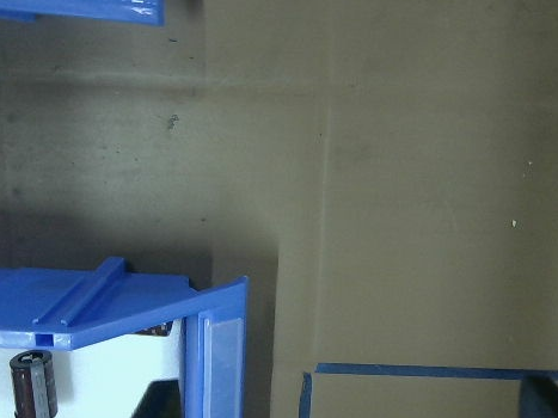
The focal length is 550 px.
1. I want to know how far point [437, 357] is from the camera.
Roughly 47.9 centimetres.
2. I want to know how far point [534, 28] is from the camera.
Roughly 40.7 centimetres.
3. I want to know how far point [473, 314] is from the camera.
Roughly 46.8 centimetres.
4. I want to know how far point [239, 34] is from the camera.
Roughly 41.6 centimetres.
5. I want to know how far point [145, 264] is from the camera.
Roughly 46.5 centimetres.
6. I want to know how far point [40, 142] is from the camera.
Roughly 44.2 centimetres.
